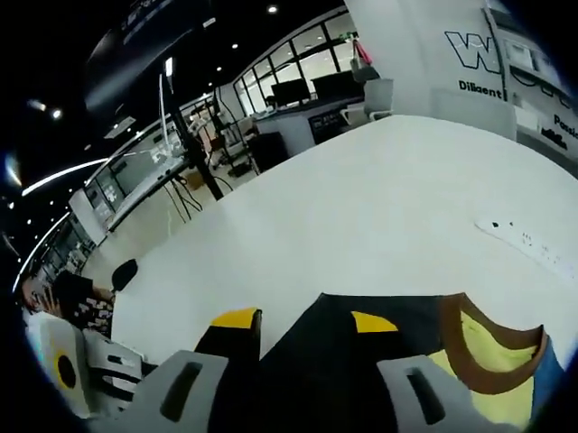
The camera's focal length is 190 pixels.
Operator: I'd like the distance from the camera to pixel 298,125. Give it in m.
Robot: roughly 1.845 m
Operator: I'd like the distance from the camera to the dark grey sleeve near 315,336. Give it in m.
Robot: roughly 0.136 m
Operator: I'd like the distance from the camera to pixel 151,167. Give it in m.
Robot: roughly 4.492 m
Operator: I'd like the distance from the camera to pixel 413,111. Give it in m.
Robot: roughly 1.679 m
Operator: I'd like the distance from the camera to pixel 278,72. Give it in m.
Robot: roughly 3.542 m
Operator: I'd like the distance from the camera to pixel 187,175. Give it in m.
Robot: roughly 3.397 m
